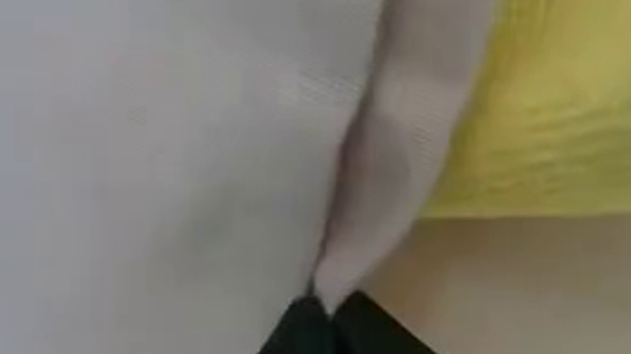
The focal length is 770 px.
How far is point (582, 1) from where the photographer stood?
10.2cm

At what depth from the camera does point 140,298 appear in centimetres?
14.2

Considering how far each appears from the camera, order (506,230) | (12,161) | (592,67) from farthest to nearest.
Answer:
(12,161) → (506,230) → (592,67)

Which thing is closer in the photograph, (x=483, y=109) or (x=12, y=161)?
(x=483, y=109)

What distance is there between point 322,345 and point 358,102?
42 mm

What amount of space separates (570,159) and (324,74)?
3.7 centimetres

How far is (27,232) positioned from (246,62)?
0.208 ft

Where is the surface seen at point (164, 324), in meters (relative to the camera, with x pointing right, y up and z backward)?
(-0.028, -0.028, -0.141)

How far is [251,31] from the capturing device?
0.392 ft

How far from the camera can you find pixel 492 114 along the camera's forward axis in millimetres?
108

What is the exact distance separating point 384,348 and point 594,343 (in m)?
0.050

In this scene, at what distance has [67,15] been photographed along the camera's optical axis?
0.447 feet

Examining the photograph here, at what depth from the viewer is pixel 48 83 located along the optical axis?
14.1 centimetres

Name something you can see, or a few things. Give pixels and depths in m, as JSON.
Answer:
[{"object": "pale towel", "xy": [119, 121], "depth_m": 0.135}]

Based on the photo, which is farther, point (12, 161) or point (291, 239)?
point (12, 161)

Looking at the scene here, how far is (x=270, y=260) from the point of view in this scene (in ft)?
0.410

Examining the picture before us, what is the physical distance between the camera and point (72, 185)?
0.143 metres

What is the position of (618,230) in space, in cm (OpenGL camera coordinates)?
(4.4, -0.8, -11.4)
